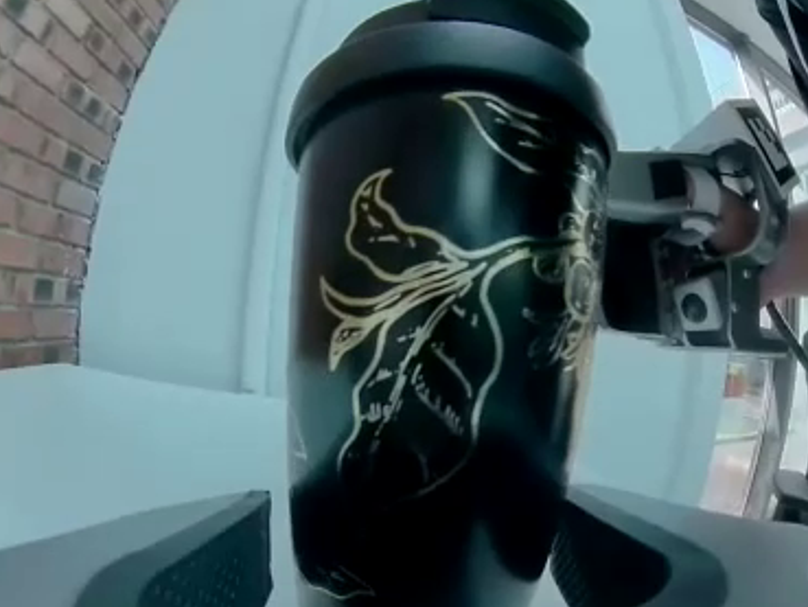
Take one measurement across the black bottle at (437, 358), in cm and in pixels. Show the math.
Physical span ≈ 7.8 cm
Edge pixels: (287, 359), (589, 357)
Span in pixels = √((589 − 287)² + (359 − 357)²) = 302 px
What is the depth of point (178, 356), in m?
0.514
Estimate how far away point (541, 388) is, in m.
0.073
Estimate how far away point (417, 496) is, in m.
0.070
